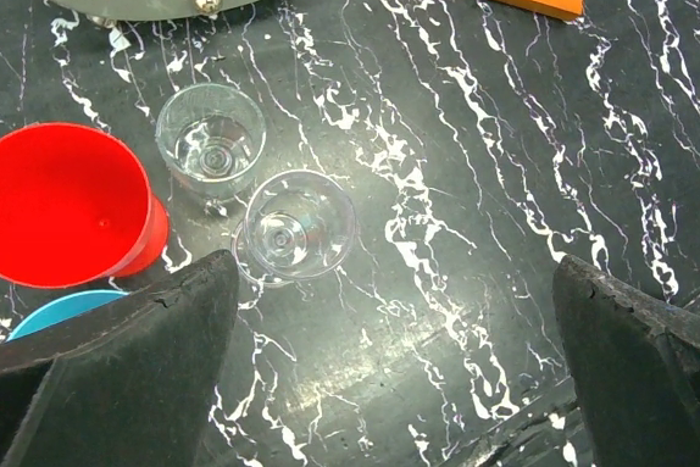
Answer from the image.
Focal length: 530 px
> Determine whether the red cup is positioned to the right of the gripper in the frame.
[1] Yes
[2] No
2
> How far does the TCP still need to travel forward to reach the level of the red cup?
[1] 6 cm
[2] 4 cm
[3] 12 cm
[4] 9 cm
3
